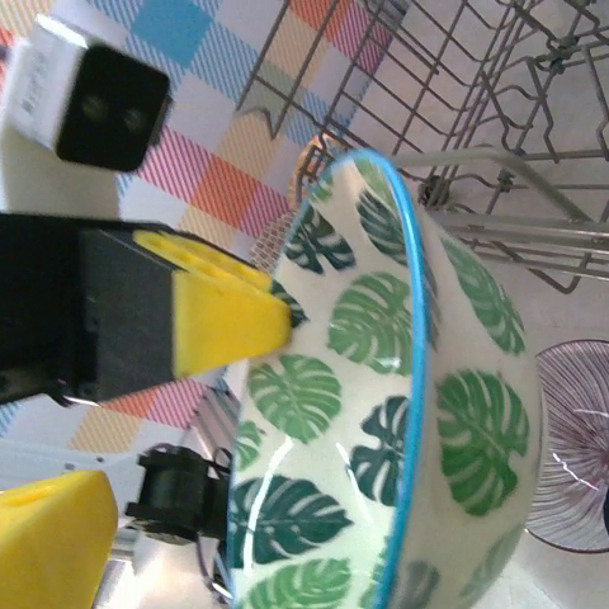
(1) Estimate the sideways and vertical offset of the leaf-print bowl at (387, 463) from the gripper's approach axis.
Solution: 0.9 cm right; 4.0 cm down.
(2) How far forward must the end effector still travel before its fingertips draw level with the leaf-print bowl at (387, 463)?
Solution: 5.0 cm.
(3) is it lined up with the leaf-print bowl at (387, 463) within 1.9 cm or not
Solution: No.
